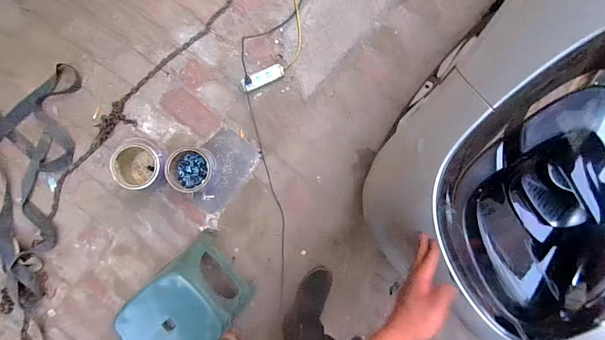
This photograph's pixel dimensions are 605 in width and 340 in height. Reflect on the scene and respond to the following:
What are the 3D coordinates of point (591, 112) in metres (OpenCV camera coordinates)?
(0.350, -0.069, 0.375)

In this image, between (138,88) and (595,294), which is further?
(138,88)

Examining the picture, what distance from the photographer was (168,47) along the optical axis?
120.5cm

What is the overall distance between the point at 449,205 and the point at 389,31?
957 millimetres

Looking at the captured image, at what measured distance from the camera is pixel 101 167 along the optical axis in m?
1.203

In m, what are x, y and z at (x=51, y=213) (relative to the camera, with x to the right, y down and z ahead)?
(-0.948, 0.164, 1.170)

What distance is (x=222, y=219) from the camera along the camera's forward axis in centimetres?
121.8

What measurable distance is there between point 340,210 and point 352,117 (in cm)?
37.0

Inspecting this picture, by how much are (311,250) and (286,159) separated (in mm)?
364

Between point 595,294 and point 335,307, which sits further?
point 335,307

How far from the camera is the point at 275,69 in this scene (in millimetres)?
1211

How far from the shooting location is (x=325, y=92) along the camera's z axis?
1221 millimetres

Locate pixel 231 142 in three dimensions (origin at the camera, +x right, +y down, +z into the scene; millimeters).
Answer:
(-279, -107, 1217)

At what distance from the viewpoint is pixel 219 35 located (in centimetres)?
121.5

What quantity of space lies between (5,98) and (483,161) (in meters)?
1.582

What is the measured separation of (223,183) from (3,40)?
1003 millimetres

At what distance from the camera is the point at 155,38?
120.3 centimetres

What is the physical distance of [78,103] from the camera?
1.179 m

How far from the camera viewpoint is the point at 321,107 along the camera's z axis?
1222 millimetres

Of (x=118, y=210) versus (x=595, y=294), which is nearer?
(x=595, y=294)

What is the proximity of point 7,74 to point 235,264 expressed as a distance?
1.142 metres
